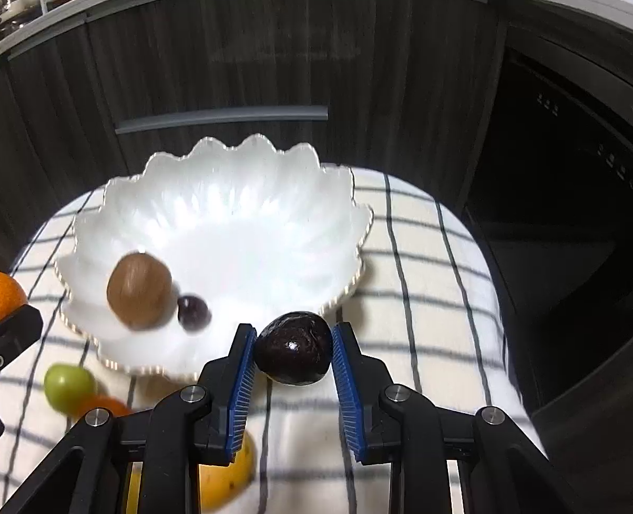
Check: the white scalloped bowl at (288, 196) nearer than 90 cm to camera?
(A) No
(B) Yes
(B) Yes
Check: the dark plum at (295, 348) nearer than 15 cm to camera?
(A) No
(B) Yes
(B) Yes
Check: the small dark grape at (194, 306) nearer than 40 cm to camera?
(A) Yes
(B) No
(A) Yes
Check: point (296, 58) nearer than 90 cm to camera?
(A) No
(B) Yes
(B) Yes
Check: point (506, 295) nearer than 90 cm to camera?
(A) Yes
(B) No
(A) Yes
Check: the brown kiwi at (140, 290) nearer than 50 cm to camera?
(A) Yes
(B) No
(A) Yes
